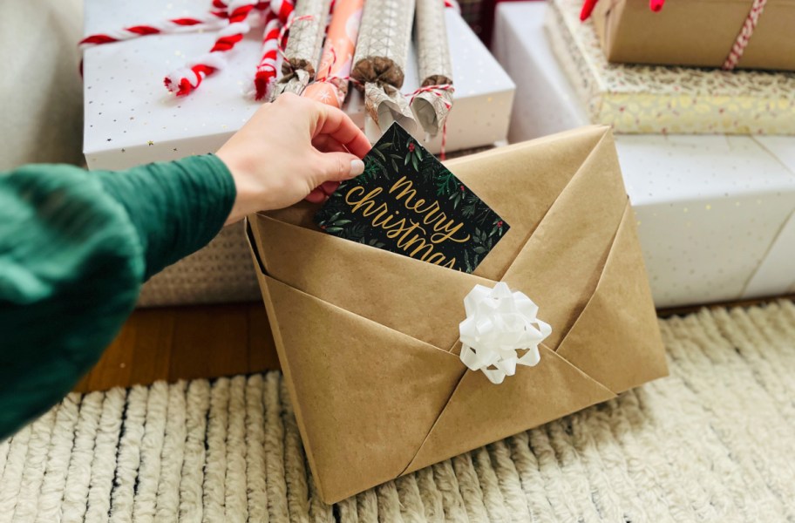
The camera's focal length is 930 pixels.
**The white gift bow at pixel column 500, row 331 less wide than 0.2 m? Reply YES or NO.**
YES

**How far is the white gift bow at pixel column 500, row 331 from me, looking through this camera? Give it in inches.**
30 in

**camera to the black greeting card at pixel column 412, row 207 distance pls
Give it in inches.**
31 in

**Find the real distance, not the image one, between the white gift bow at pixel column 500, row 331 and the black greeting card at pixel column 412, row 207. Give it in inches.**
5 in

